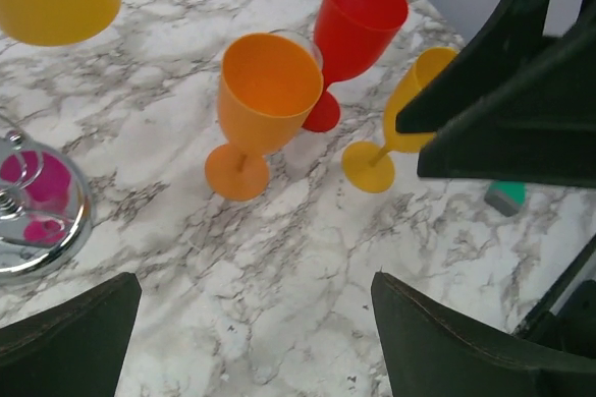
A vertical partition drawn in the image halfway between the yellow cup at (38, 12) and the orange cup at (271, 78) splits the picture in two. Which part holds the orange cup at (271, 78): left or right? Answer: right
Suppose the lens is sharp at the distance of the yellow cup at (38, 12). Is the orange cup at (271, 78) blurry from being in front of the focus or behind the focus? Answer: behind the focus
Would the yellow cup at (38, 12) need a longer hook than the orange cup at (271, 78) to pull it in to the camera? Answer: no
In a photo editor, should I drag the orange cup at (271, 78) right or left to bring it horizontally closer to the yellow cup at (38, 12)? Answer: left
